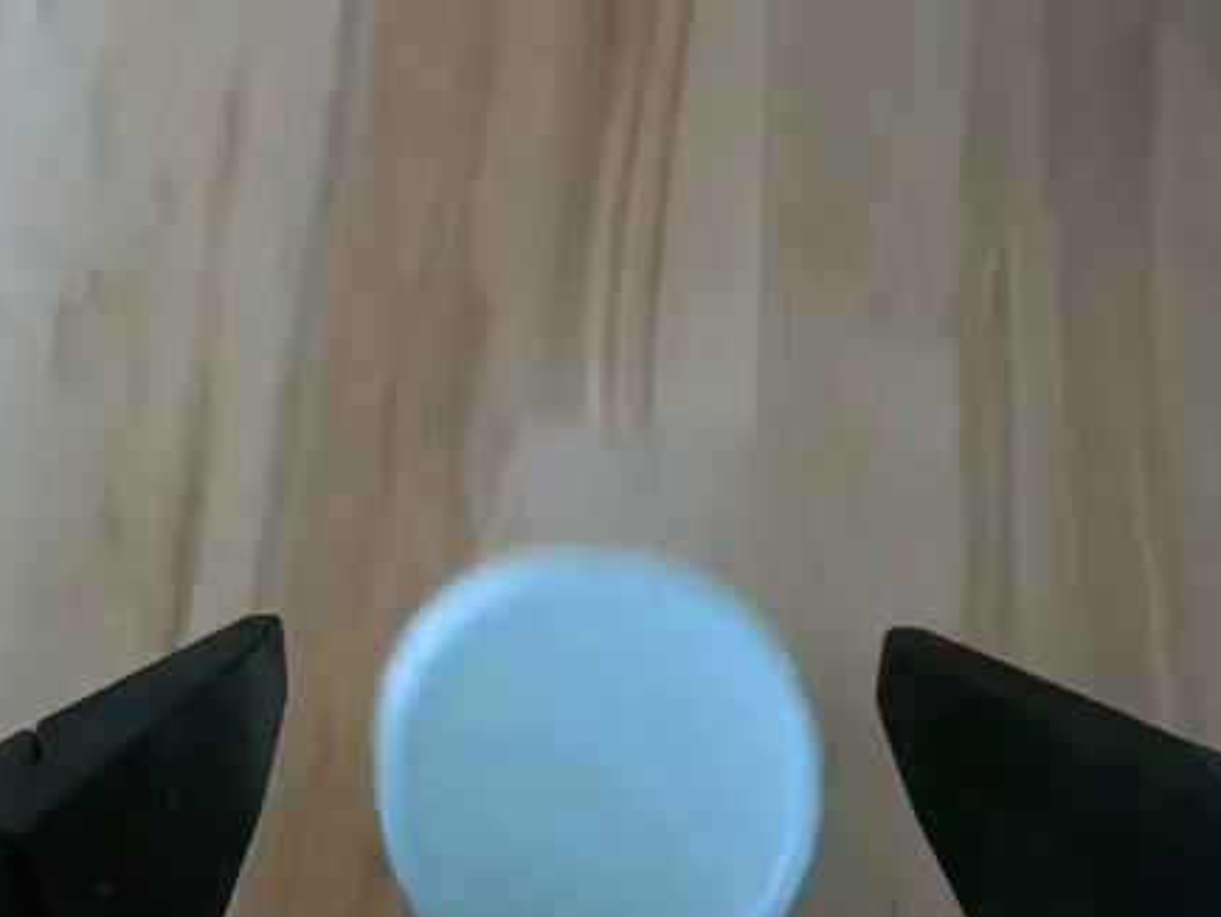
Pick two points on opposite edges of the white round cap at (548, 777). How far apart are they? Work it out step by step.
Real span ≈ 3.6 cm
Edge pixels: (378, 777), (820, 777)
Apparent span = 820 - 378 = 442 px
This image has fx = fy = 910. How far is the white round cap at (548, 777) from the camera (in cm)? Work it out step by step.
Depth = focal length · real span / apparent span = 910 · 3.6 / 442 = 7.4 cm
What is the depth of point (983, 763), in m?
0.087
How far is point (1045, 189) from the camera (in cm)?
16.1
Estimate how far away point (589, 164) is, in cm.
15.8
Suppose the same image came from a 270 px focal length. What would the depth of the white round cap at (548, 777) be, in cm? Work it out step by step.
Depth = focal length · real span / apparent span = 270 · 3.6 / 442 = 2.2 cm
